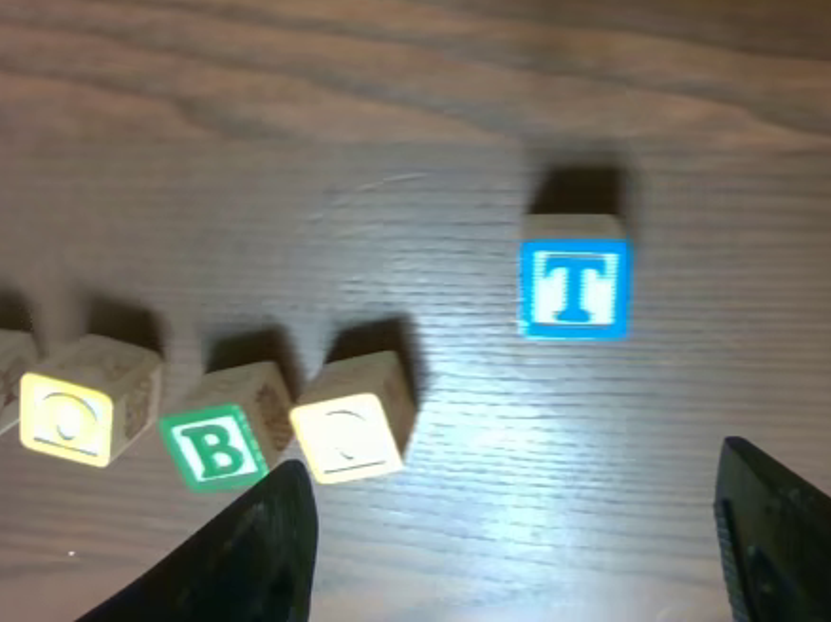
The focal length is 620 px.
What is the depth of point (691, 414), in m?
0.218
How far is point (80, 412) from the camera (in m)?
0.198
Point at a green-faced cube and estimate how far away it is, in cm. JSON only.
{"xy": [228, 433], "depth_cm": 19.7}
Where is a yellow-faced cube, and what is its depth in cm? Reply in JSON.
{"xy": [355, 412], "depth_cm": 19.2}
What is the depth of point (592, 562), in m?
0.242
